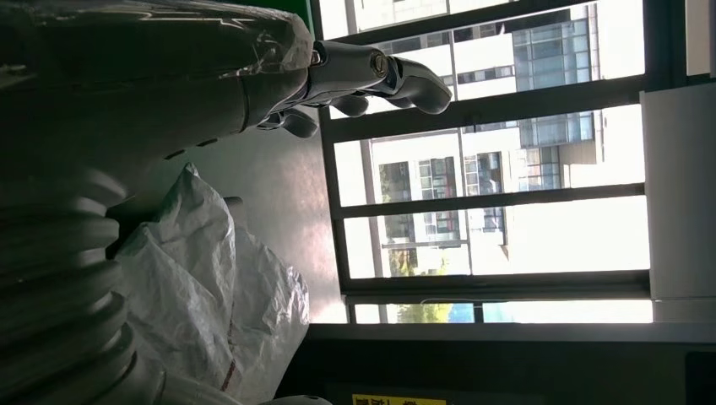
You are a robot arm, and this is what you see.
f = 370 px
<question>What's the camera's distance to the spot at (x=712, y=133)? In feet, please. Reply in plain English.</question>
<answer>Maybe 5.6 ft.</answer>
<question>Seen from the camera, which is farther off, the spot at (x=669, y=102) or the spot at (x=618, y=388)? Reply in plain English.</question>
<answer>the spot at (x=669, y=102)</answer>
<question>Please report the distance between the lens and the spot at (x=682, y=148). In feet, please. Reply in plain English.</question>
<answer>Estimated at 5.7 ft.</answer>
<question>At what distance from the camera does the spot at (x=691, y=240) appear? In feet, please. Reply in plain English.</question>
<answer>5.8 ft from the camera.</answer>
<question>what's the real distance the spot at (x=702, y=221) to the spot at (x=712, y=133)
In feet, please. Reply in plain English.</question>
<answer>Approximately 1.4 ft.</answer>
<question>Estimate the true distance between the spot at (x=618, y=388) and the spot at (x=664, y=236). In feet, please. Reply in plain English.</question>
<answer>Close to 6.7 ft.</answer>
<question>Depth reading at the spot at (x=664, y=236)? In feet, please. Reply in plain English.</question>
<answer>Depth: 5.9 ft.</answer>
